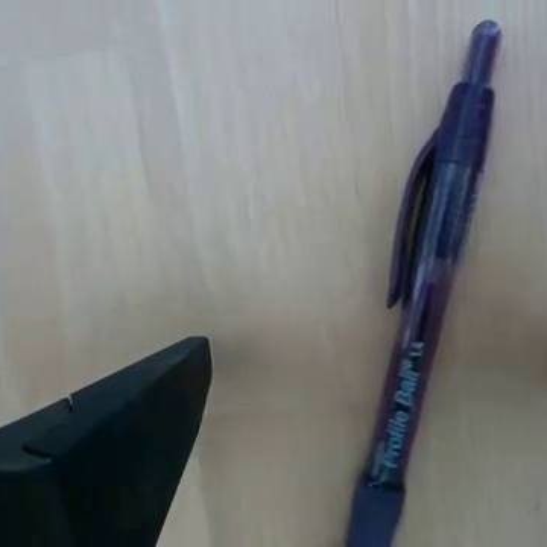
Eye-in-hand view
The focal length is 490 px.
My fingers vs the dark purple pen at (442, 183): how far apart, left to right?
right 10 millimeters
